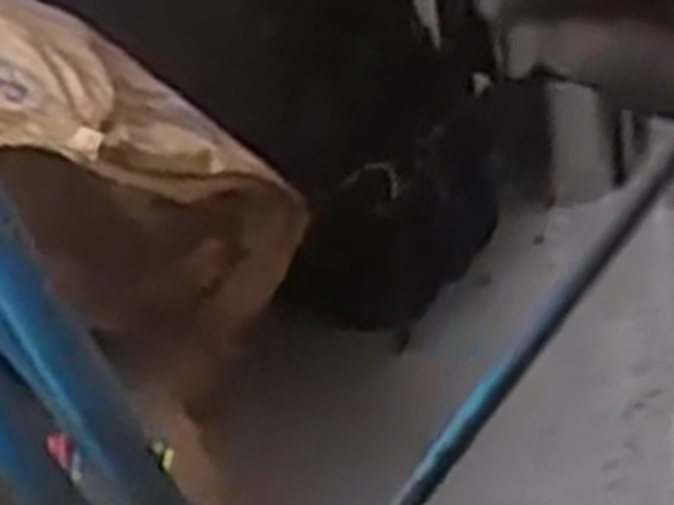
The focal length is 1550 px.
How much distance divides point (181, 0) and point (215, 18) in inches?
1.48

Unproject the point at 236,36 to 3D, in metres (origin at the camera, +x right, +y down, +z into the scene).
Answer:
(-0.099, -0.216, 1.571)

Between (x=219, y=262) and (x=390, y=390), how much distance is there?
0.422m

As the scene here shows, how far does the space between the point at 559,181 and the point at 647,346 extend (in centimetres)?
40.7

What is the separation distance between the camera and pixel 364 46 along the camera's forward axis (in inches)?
64.73

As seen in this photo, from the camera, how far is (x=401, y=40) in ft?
5.492

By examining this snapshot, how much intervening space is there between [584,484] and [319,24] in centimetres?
56.4

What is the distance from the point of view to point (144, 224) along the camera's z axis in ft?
3.943

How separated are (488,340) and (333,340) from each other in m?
0.170

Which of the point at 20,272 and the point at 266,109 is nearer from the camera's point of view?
the point at 20,272

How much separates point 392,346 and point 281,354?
11.6 cm

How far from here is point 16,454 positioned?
0.754 m

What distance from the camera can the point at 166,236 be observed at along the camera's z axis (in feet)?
4.008

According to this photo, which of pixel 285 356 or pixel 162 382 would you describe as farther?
pixel 285 356

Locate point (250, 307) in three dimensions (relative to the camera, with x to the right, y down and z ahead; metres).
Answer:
(-0.072, 0.046, 1.329)

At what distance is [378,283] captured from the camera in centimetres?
154.9

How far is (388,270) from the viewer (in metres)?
1.547

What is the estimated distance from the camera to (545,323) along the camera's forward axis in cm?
59.2

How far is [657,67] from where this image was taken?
1.436 feet

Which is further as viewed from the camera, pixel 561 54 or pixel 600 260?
pixel 600 260

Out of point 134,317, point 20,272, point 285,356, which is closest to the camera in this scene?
point 20,272

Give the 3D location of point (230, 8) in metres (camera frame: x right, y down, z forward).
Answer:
(-0.104, -0.241, 1.554)

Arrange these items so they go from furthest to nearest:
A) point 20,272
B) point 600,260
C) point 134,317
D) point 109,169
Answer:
point 134,317
point 109,169
point 20,272
point 600,260
